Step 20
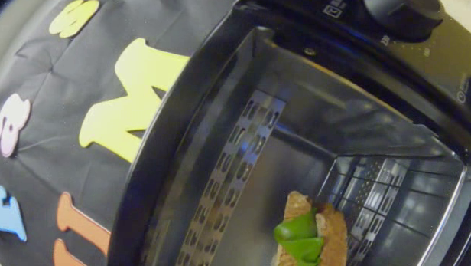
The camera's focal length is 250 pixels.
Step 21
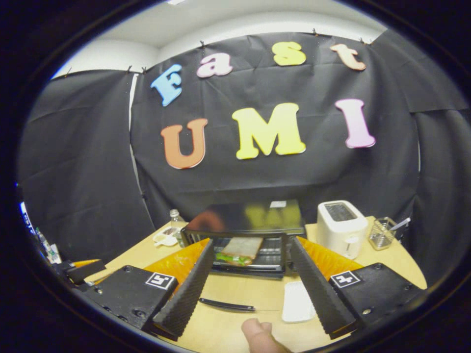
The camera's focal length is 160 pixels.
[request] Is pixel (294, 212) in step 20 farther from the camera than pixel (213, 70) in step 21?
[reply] No
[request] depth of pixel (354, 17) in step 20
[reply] Approx. 8.2cm
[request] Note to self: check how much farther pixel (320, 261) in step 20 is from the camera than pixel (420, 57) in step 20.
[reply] Approx. 2.1cm
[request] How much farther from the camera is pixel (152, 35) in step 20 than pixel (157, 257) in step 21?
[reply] 11.9cm
